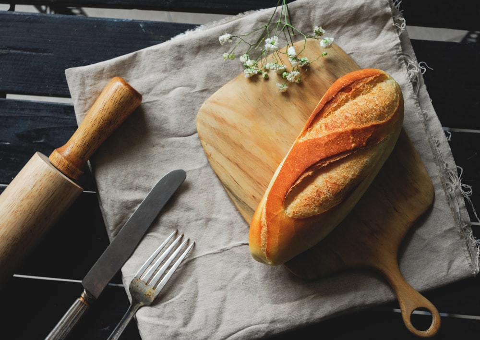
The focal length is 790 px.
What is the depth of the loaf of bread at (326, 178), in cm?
68.3
